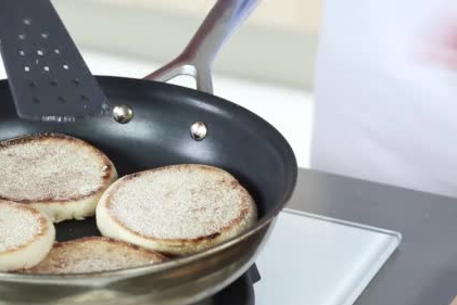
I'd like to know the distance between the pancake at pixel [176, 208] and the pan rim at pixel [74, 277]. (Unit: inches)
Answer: 8.2
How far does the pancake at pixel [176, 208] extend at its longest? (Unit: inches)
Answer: 4.1
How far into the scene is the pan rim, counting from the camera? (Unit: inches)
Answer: 32.9
